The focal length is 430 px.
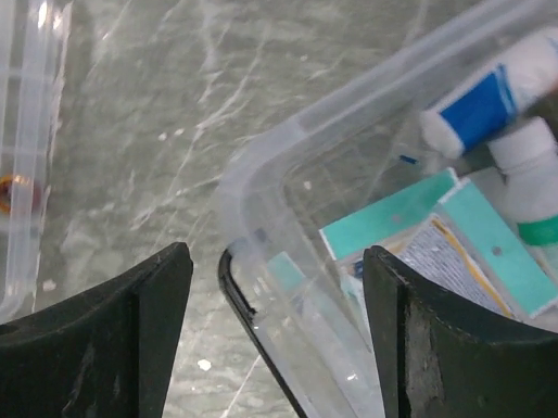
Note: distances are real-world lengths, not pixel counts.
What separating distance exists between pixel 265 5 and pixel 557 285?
0.222 metres

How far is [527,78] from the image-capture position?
0.209 meters

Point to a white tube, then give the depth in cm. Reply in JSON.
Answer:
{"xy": [502, 89], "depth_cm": 20.9}

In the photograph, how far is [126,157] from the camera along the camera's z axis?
0.869ft

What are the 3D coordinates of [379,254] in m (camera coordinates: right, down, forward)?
(0.030, 0.014, 0.127)

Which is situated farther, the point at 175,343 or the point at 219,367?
the point at 219,367

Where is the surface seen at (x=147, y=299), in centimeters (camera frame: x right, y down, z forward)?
(-3.3, 2.3, 10.9)

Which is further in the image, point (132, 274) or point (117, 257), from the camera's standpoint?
point (117, 257)

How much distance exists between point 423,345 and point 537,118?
0.182 meters

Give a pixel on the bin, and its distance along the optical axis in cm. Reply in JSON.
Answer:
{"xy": [295, 171], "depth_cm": 25.7}

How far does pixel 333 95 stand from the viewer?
25.1 centimetres

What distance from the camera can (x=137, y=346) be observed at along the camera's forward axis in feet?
0.336

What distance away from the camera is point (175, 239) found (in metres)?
0.267

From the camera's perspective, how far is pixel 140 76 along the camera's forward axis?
259mm

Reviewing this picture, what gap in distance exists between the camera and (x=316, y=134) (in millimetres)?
253

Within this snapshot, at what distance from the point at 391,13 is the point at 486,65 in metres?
0.064

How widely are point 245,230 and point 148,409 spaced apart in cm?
15.8

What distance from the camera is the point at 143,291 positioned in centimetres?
10.6

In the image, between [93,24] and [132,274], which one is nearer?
[132,274]
